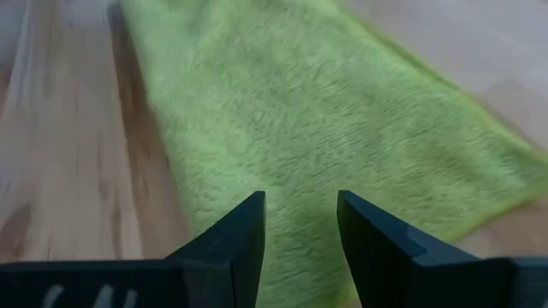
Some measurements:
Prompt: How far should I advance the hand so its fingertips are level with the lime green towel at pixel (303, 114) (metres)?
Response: About 0.057 metres along the axis.

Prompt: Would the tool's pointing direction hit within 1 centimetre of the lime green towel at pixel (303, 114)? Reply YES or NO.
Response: NO

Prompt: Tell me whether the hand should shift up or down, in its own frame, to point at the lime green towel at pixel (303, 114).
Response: You'd move up.

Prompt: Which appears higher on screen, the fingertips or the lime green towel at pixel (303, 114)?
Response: In the photo, the lime green towel at pixel (303, 114) appears higher than the fingertips.

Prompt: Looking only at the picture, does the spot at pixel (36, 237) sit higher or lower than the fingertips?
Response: In the picture, the spot at pixel (36, 237) appears lower than the fingertips.

